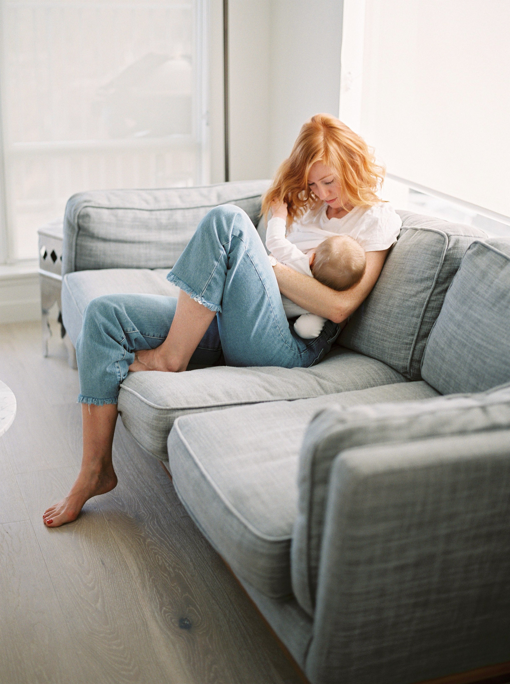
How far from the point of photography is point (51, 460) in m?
2.13

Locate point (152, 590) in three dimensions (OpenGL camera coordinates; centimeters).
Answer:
(-24, -58, -157)

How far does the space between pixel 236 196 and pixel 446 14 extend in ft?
3.25

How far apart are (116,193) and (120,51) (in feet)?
3.87

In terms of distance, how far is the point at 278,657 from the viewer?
1.38 metres

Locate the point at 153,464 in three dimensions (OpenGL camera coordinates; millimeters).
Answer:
(-323, -389, -2125)

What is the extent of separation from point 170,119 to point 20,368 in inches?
63.7

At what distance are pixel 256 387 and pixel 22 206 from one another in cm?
238

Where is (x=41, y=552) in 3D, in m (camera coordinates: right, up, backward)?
(-0.54, -0.53, -1.68)

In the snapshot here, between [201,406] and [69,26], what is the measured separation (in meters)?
2.54

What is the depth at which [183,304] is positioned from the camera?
1.74 metres

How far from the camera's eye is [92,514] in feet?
6.06

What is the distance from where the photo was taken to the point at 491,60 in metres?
2.07

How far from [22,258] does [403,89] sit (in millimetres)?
2140

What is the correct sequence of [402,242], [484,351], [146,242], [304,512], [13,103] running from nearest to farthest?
[304,512], [484,351], [402,242], [146,242], [13,103]

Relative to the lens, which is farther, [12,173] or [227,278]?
[12,173]

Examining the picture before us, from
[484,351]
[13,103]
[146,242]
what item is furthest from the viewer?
[13,103]

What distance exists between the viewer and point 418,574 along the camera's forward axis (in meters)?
1.04

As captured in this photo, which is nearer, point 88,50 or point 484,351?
point 484,351

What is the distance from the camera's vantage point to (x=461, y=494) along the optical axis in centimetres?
101

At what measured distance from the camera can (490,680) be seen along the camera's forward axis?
1238mm

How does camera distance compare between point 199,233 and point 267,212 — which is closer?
point 199,233

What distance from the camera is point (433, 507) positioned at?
1006mm
